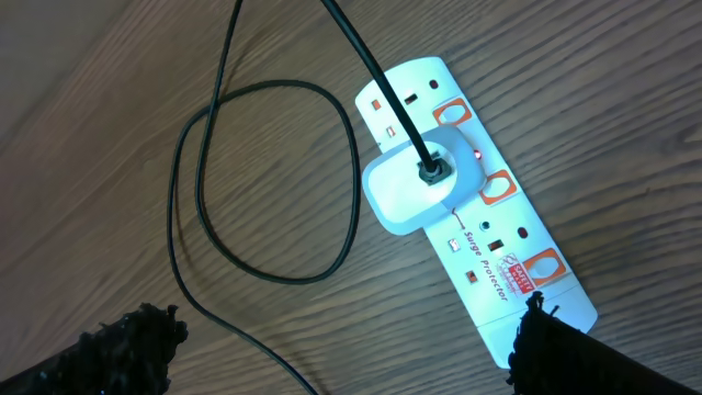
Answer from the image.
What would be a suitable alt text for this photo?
A white surge protector with a plug in it lies on a wood-grain surface beside a looped black cable.
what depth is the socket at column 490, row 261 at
Looks like 21.9 centimeters.
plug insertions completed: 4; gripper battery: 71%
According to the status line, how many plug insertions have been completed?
4 insertions
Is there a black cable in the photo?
Yes, there is
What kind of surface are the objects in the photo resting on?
A brown wood-grain surface
